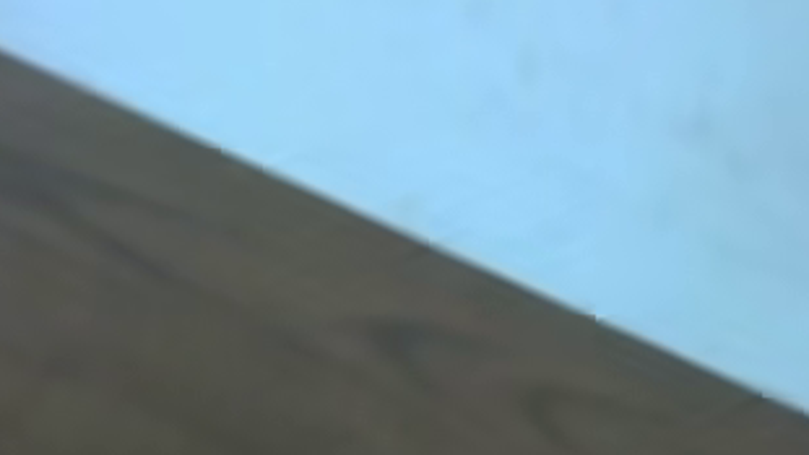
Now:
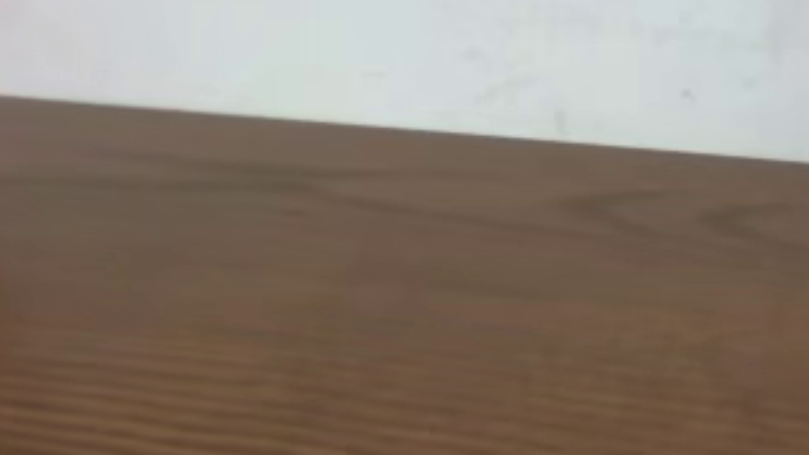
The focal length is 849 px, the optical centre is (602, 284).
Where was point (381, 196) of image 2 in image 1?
[152, 246]
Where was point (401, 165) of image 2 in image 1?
[200, 206]
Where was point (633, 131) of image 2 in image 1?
[483, 248]
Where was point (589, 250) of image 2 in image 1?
[367, 406]
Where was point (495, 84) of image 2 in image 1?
[347, 146]
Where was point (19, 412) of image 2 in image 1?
out of view
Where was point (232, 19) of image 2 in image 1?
out of view
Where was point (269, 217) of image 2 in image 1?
out of view
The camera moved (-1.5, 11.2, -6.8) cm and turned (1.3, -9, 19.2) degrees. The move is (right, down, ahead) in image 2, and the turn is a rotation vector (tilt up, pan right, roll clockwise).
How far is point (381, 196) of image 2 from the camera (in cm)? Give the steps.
In image 1: (152, 246)
Lens distortion: small
With the camera's turn undone = (152, 246) rotated by (-1.3, 9, -19.2) degrees = (323, 386)
Disparity in y = 386 − 196 = 190 px
Pixels from centre = 386 − 284 = 102 px
Depth = (focal length × move down − pixels from centre × move ahead) ÷ disparity = (849 × 11.2 − 102 × (-6.8)) ÷ 190 = (9508.8 − (-693.6)) ÷ 190 = 10202.4 ÷ 190 = 53.7 cm
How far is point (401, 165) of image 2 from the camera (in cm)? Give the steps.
In image 1: (200, 206)
Lens distortion: small
With the camera's turn undone = (200, 206) rotated by (-1.3, 9, -19.2) degrees = (351, 336)
Disparity in y = 336 − 165 = 171 px
Pixels from centre = 336 − 284 = 52 px
Depth = (focal length × move down − pixels from centre × move ahead) ÷ disparity = (849 × 11.2 − 52 × (-6.8)) ÷ 171 = (9508.8 − (-353.6)) ÷ 171 = 9862.4 ÷ 171 = 57.7 cm
